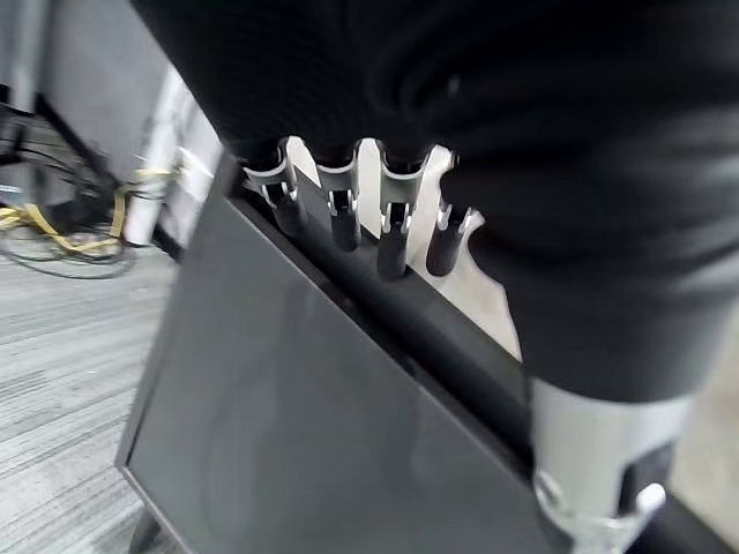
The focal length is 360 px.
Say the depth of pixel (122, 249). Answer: about 91.3 cm
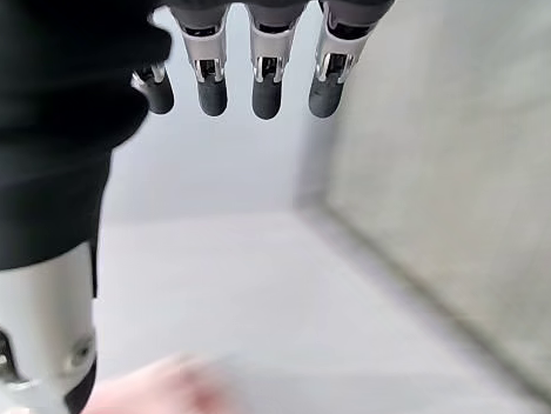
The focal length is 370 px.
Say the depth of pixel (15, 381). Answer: about 9.6 cm
